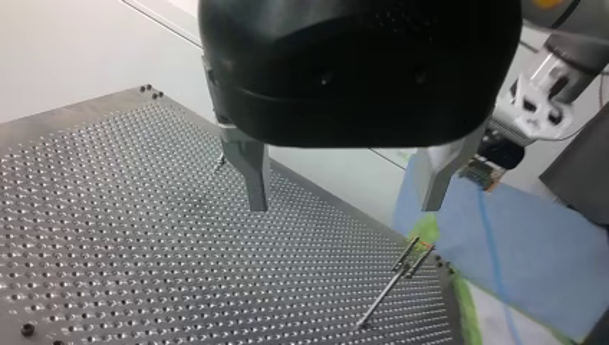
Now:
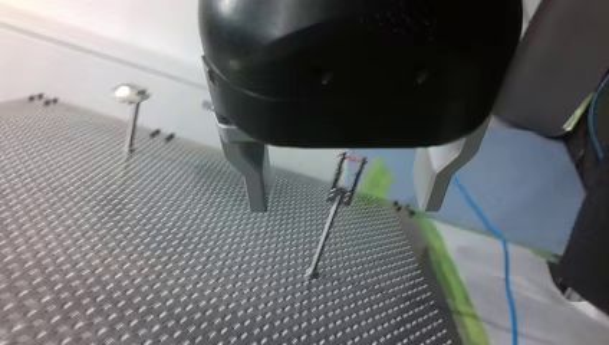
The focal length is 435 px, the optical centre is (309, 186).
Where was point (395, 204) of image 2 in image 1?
[437, 259]
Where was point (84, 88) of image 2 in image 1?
[174, 70]
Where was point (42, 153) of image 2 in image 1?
[155, 155]
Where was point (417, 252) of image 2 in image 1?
[450, 316]
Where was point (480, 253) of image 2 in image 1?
[505, 327]
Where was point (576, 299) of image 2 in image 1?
out of view
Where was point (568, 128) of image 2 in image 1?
out of view
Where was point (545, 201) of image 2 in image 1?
[574, 284]
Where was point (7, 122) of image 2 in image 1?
[126, 116]
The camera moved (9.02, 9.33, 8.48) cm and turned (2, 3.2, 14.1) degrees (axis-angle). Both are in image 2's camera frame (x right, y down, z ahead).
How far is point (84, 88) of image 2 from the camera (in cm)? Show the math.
Same point in image 1: (174, 70)
Lens distortion: small
Without the rotation = (174, 70) rotated by (-2, -3.2, -14.1) degrees = (125, 123)
Shift in x = 125 - 84 = 41 px
Pixels from centre = 125 - 309 = -184 px
Depth = (focal length * move right - pixels from centre * move ahead) / shift = (435 * 9.02 - (-184) * 8.48) / 41 = (3923.7 - (-1560.32)) / 41 = 5484.02 / 41 = 133.8 cm
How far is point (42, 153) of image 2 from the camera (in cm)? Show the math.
Same point in image 1: (155, 155)
Lens distortion: small
Without the rotation = (155, 155) rotated by (-2, -3.2, -14.1) degrees = (126, 212)
Shift in x = 126 - 42 = 84 px
Pixels from centre = 126 - 309 = -183 px
Depth = (focal length * move right - pixels from centre * move ahead) / shift = (435 * 9.02 - (-183) * 8.48) / 84 = (3923.7 - (-1551.84)) / 84 = 5475.54 / 84 = 65.2 cm
